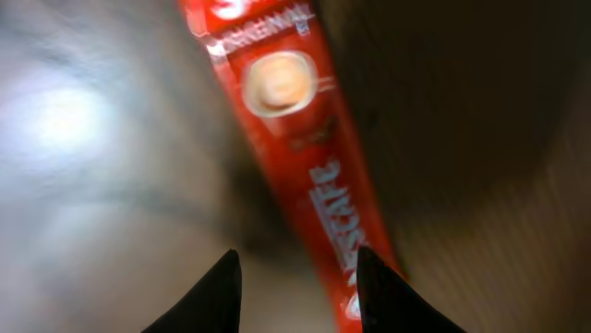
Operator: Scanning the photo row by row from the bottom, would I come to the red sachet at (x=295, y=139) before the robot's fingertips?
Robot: No.
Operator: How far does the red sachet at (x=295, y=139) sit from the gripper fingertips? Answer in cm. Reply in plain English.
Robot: 4.3 centimetres in a straight line.
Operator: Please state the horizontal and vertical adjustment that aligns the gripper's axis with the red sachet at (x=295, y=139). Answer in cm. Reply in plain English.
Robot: Move the gripper 0.1 centimetres to the right and 4.2 centimetres up.
